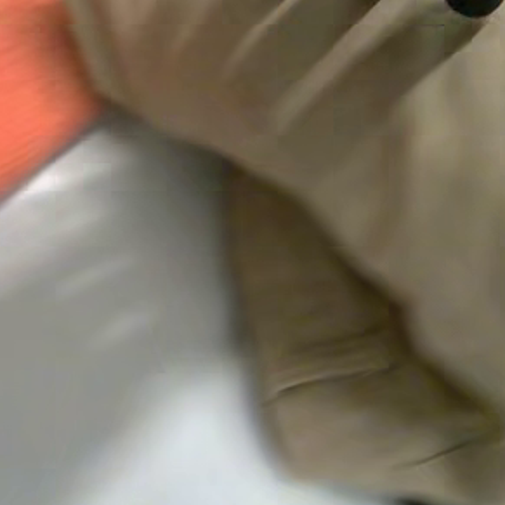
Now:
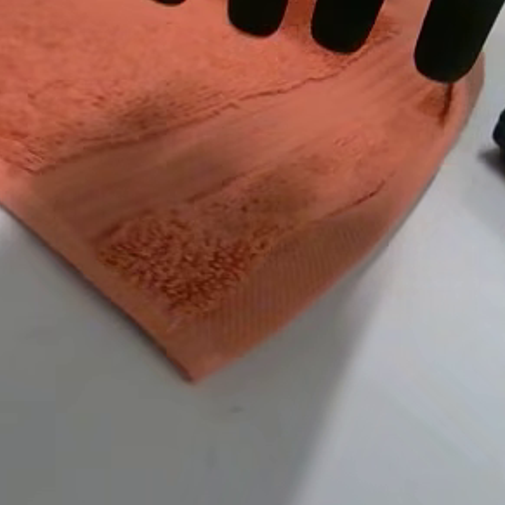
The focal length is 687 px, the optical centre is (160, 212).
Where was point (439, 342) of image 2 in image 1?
out of view
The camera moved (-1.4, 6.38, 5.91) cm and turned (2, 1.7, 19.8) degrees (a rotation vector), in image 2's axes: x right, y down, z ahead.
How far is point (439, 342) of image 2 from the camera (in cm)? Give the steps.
Match in image 1: out of view, so can't triangulate
Estimated depth ≈ 18.9 cm
